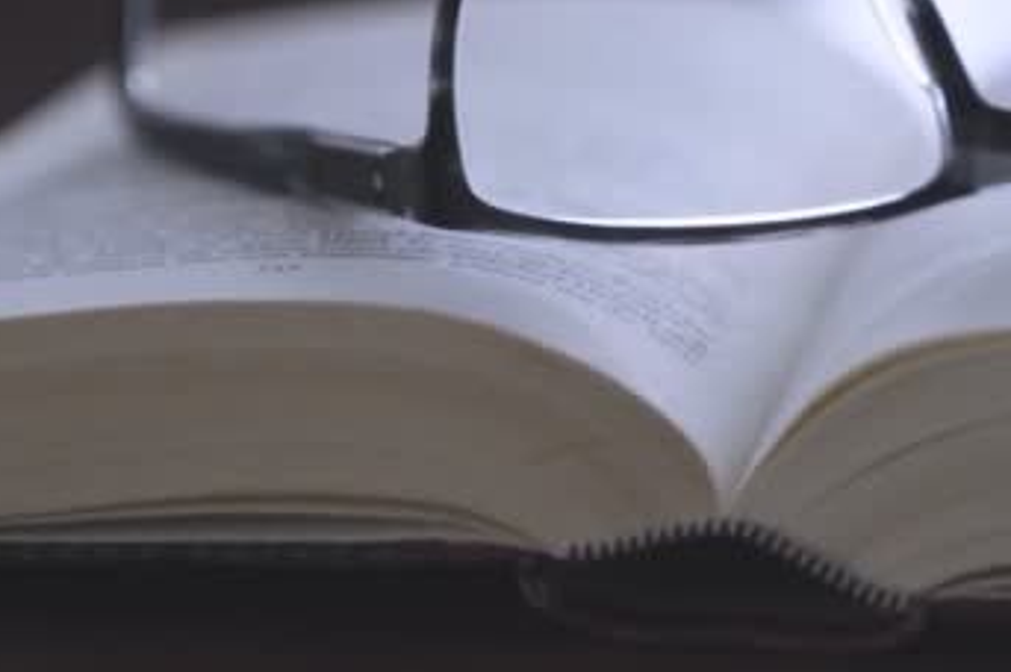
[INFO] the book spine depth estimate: 0.31 m
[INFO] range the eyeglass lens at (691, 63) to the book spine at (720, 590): 0.13 m
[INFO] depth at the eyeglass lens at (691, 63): 0.42 m
